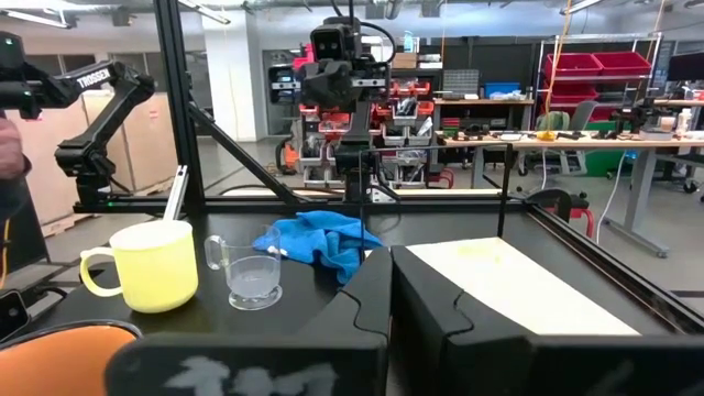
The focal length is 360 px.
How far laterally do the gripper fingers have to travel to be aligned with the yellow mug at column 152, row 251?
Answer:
Estimate: 23.5 cm left.
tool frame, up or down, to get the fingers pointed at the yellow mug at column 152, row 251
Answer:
Move down.
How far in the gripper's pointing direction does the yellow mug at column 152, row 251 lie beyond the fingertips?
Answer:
About 24.9 cm, forward only.
